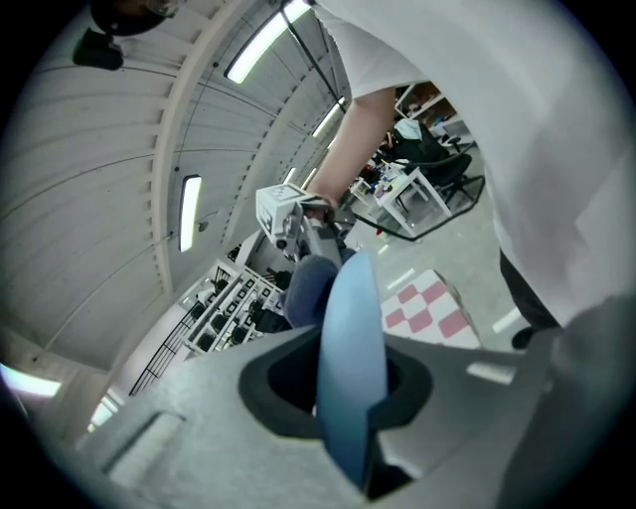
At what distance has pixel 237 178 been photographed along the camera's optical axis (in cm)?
254.7

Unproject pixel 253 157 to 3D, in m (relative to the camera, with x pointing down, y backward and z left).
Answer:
(-1.932, -2.574, 1.455)

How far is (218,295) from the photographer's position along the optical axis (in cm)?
245.9

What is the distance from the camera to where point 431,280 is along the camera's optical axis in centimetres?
51.1

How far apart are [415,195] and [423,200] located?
350 millimetres

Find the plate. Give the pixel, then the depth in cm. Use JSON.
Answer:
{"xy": [349, 367], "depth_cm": 7.7}

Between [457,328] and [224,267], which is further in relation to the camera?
[224,267]

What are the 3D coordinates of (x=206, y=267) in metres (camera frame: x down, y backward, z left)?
(0.369, -3.056, 2.884)

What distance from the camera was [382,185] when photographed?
1.79 metres

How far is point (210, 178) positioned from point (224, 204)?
2.892 ft

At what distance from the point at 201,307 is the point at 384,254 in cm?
339.2

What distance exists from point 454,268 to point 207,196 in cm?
354.8

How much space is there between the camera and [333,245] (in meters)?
0.19

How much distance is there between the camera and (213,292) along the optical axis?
2.55m

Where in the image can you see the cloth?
(302, 288)

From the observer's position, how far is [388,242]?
243.2cm

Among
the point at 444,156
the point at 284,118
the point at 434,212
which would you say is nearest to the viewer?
the point at 444,156

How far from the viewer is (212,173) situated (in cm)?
185.7
